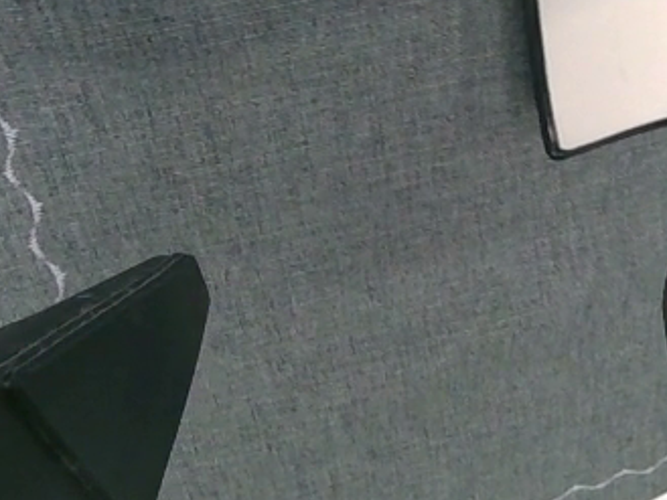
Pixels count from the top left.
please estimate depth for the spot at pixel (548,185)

10.0in or so.

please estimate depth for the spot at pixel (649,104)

9.0in or so.

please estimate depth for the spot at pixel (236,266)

9.6in or so.

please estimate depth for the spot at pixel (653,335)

11.7in or so.

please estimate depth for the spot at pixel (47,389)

4.1in or so.

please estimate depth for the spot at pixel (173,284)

5.6in or so.

